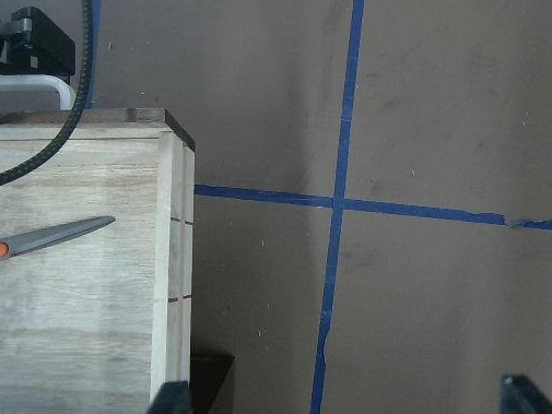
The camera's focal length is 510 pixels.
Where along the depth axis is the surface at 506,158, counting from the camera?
Maybe 0.455 m.
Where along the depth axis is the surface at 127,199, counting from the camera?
Maybe 0.379 m.
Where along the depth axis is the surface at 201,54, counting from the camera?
Maybe 0.474 m.
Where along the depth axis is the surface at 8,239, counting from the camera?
Maybe 0.376 m.
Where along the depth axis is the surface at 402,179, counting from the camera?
Maybe 0.464 m.
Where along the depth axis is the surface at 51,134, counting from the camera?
Maybe 0.338 m.
